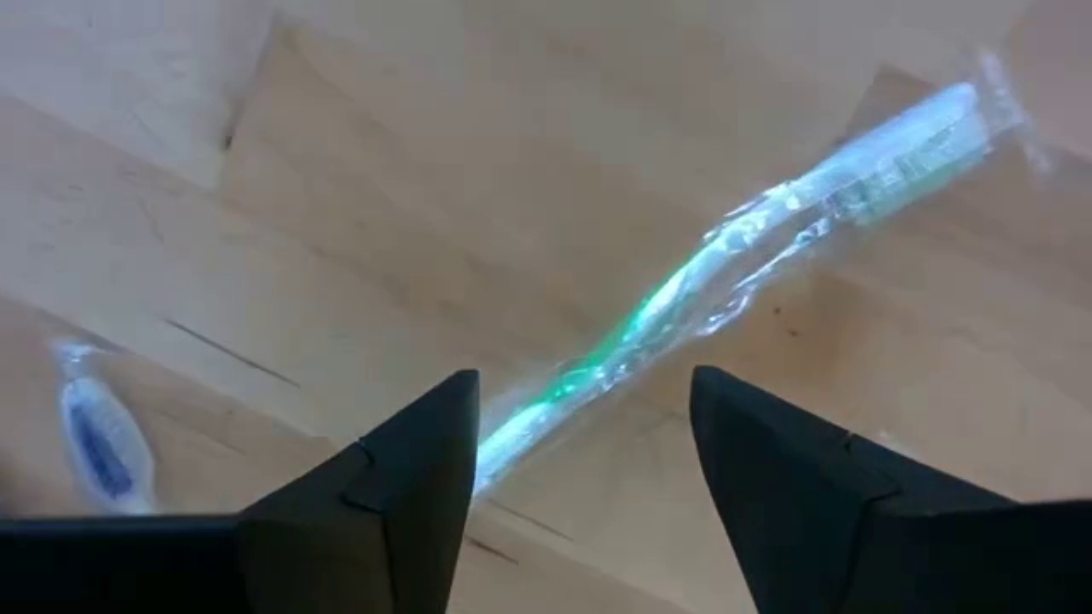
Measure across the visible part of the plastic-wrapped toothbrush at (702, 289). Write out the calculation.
Real size ≈ 13.0 cm
Endpoints: (507, 418), (1008, 87)
Apparent size = √((1008 - 507)² + (418 - 87)²) = 600 px
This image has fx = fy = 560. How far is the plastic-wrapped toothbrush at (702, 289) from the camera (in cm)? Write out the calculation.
Distance = focal length · real size / apparent size = 560 · 13.0 / 600 = 12.1 cm
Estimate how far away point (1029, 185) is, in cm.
11.7
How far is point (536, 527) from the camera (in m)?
0.14
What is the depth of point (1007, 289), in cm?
12.2
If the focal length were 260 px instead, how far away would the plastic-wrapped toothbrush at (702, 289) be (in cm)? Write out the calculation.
Distance = focal length · real size / apparent size = 260 · 13.0 / 600 = 5.6 cm
